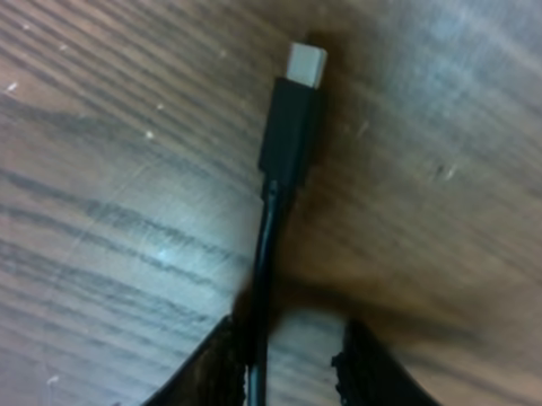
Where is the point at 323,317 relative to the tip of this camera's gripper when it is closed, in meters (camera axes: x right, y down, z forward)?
(0.006, -0.004, 0.003)

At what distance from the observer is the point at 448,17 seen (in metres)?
0.072

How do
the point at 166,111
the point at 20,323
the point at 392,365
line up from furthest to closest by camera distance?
1. the point at 20,323
2. the point at 166,111
3. the point at 392,365

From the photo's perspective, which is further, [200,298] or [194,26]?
[200,298]

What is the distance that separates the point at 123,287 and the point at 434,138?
88 mm

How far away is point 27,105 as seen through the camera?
0.298 ft

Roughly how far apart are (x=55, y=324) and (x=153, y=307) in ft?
0.099

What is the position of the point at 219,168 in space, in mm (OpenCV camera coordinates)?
(-12, -8, 89)

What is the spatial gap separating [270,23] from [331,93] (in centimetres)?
2.0

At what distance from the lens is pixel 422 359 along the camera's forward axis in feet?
0.320

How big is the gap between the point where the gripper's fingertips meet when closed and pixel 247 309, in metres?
0.016

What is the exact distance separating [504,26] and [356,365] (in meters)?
0.077

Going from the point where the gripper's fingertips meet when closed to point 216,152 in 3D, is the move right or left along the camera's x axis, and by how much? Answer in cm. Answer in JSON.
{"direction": "left", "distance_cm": 2.1}

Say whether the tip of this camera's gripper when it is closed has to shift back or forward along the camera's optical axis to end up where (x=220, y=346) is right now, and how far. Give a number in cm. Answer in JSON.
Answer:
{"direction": "back", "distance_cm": 2.1}

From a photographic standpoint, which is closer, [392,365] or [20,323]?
[392,365]

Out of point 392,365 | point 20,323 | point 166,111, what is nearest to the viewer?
point 392,365

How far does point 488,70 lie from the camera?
7.4cm

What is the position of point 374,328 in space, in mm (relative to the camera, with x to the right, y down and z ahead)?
(28, 34, 97)

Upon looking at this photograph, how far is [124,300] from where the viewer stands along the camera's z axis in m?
0.104

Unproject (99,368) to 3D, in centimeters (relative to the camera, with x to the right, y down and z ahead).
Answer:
(-5.0, 4.9, 11.3)

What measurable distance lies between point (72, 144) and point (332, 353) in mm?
86

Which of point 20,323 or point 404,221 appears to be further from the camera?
point 20,323

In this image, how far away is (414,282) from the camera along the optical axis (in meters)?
0.091

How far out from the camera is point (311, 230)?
9.1cm

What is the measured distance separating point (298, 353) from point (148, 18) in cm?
9.1

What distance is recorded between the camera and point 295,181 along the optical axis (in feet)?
0.254

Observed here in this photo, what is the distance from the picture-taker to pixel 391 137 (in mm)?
81
